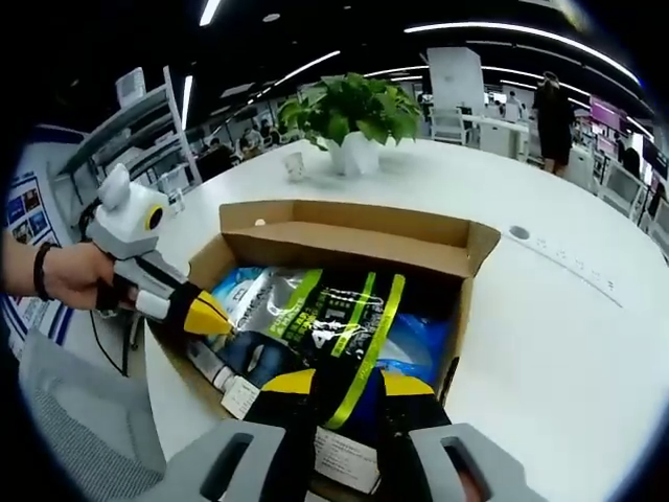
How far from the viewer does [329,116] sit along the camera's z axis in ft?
1.40

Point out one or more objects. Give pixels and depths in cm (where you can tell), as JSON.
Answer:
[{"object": "blue wet-wipe pack", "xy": [424, 336], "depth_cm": 15.0}, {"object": "open cardboard box", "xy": [344, 225], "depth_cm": 33.9}, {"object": "potted plant", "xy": [354, 115], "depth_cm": 42.6}, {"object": "silver pouch", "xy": [314, 315], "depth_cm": 16.5}, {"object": "white table", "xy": [564, 315]}]

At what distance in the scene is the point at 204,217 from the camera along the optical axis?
0.61 meters

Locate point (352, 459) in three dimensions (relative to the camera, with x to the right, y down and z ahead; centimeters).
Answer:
(0.4, 9.9, 8.3)

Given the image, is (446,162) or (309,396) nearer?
(309,396)

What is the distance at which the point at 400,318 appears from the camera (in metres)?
0.17

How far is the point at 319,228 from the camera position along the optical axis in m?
0.31

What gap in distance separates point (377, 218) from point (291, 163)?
0.44 meters

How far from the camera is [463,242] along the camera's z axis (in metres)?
0.26

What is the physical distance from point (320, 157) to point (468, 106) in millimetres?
4935

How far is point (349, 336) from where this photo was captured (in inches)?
5.57

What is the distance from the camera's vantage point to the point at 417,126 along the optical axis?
443 millimetres

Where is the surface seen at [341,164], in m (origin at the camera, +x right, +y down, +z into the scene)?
(-0.009, -0.292, 0.570)

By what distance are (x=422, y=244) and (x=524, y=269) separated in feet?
0.52

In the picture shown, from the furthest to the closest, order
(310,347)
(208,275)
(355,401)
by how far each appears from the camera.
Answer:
(208,275) → (310,347) → (355,401)

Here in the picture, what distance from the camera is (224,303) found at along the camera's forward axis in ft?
0.77

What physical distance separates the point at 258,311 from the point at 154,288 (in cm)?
10.4

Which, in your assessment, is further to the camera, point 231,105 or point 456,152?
point 231,105
